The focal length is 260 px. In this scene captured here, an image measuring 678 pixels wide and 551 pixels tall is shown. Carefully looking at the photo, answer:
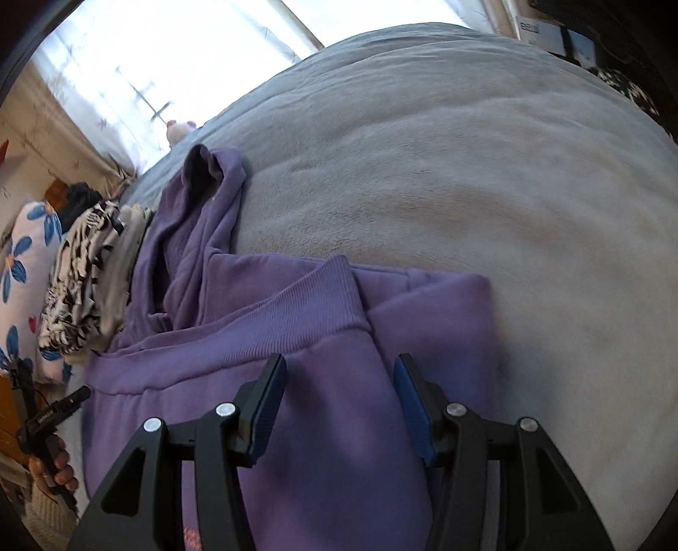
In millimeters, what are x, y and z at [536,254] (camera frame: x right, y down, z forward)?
(119, -23, 123)

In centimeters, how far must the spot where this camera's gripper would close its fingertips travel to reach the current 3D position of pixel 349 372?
1.3

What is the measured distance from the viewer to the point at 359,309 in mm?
136

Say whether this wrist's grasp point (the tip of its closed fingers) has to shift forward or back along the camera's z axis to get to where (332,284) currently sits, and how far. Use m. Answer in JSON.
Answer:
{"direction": "forward", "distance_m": 0.021}

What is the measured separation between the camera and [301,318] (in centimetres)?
14.4

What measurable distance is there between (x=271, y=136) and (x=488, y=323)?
1.256 ft

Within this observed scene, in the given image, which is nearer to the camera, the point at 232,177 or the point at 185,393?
the point at 185,393

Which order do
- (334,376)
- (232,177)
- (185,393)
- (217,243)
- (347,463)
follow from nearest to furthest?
1. (347,463)
2. (334,376)
3. (185,393)
4. (217,243)
5. (232,177)

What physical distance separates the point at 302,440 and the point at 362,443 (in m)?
0.030

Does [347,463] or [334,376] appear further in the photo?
[334,376]

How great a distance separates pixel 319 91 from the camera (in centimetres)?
36.3

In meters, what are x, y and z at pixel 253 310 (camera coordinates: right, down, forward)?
(-0.060, 0.012, 0.172)

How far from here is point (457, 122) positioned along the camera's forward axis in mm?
200

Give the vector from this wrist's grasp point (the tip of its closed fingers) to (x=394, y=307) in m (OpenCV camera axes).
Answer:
(0.027, -0.029, 0.005)

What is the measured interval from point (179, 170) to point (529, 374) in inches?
18.36

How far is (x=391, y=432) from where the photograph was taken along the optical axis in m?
0.098

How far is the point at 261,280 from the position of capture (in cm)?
18.7

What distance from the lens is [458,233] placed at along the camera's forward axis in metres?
0.152

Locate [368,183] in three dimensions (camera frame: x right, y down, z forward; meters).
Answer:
(0.024, -0.092, 0.204)

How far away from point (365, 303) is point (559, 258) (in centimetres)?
12.7

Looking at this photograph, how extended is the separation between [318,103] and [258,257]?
30.9 cm

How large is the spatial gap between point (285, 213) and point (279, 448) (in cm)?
19.5

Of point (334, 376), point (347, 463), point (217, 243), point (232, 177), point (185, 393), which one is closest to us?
point (347, 463)

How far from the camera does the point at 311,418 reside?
0.113 meters

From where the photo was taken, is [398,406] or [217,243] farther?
[217,243]

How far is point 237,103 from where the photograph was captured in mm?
630

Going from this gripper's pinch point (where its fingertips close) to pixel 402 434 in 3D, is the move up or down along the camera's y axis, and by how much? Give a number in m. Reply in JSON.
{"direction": "down", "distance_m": 0.025}
